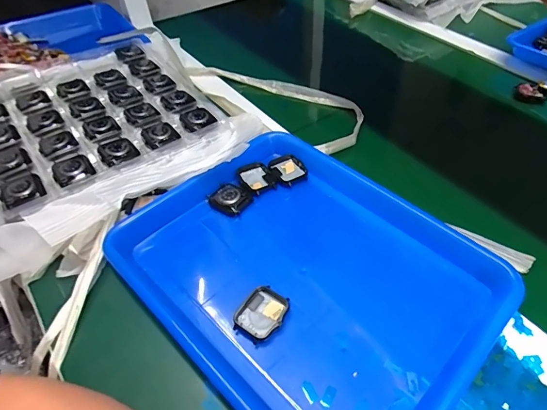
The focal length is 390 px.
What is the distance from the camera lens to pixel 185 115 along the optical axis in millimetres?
496

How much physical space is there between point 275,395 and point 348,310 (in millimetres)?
100

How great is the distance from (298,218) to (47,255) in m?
0.249

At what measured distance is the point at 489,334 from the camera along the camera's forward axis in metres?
0.299

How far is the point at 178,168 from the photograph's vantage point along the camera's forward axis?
44.6cm

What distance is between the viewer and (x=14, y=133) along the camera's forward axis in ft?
1.583

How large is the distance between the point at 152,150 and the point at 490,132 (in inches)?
69.85

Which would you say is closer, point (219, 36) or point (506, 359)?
point (506, 359)

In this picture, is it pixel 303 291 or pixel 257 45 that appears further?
pixel 257 45

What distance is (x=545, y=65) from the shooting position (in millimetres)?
589

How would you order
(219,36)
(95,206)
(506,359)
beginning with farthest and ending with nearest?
1. (219,36)
2. (95,206)
3. (506,359)

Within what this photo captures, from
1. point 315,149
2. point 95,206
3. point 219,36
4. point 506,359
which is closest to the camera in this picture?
point 506,359

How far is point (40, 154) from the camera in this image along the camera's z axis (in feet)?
1.549

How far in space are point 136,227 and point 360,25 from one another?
64.9cm

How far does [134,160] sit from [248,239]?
156mm

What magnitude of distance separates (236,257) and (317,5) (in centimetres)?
76.1

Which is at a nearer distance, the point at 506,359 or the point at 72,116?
the point at 506,359

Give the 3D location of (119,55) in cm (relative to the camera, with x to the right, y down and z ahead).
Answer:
(-23.6, -23.0, 62.1)

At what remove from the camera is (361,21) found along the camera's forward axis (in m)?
0.799

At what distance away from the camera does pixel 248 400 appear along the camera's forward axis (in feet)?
1.021

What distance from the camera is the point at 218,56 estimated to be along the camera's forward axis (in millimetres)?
998

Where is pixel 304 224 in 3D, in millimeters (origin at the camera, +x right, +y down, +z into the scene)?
(35, 21, 425)

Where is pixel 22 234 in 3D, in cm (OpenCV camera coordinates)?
(-24.3, 2.9, 39.9)
